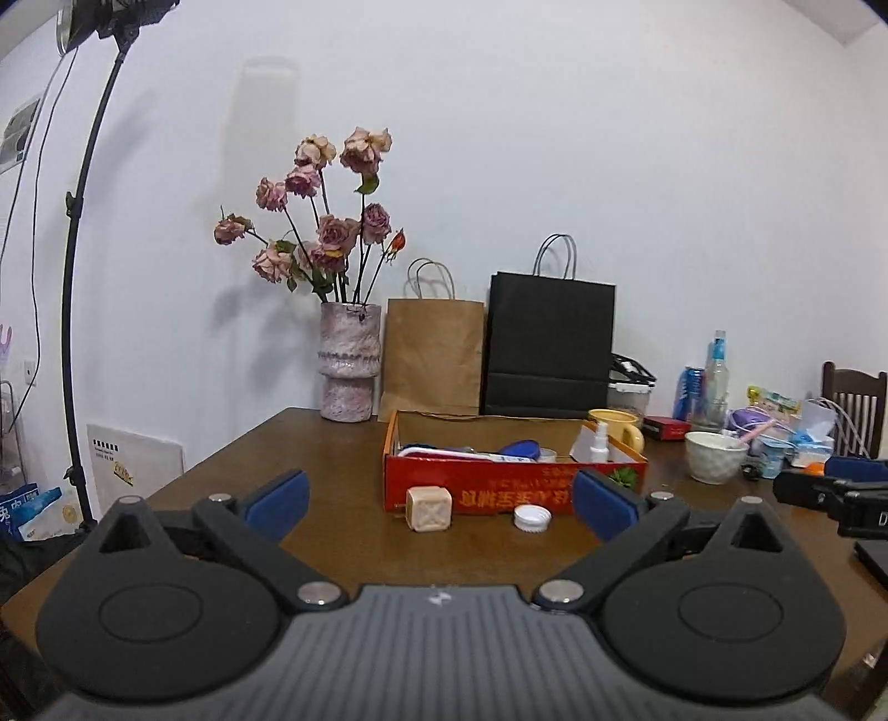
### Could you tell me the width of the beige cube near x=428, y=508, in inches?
1.9 inches.

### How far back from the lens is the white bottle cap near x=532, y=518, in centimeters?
43.1 centimeters.

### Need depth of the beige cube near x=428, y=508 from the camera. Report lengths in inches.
16.4 inches.

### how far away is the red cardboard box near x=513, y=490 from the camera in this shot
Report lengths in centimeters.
46.0 centimeters.

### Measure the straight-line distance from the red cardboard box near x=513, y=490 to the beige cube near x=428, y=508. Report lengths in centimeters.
10.5 centimeters.

